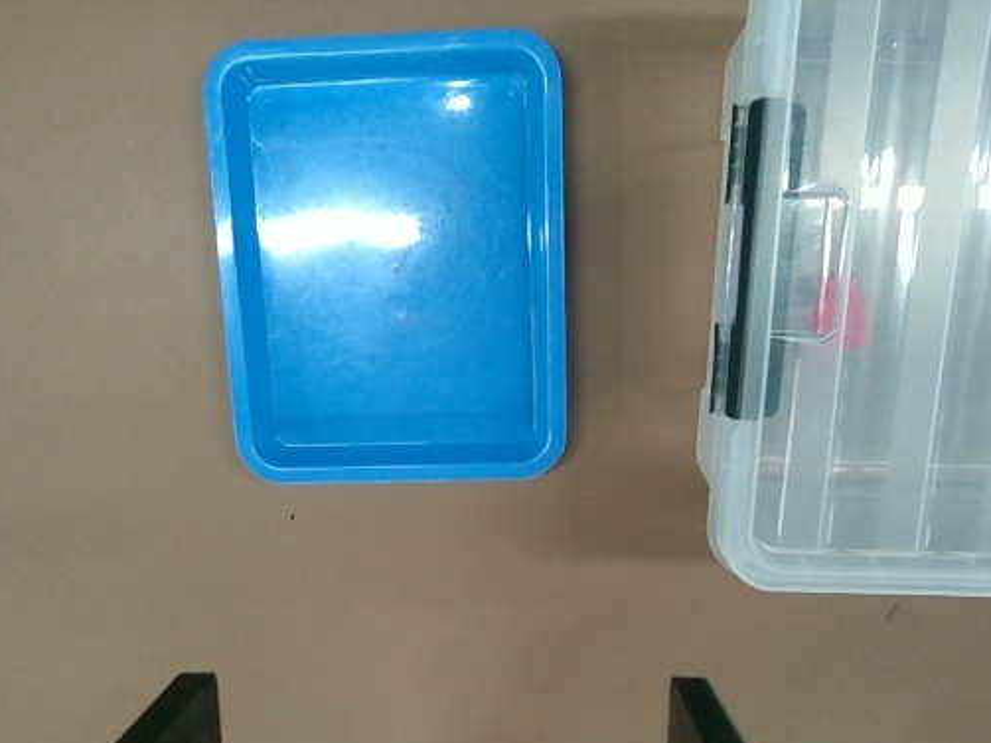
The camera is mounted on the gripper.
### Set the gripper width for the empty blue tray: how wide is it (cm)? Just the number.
26.6

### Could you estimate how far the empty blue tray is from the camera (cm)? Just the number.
58.4

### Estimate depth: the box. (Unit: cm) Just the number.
49.2

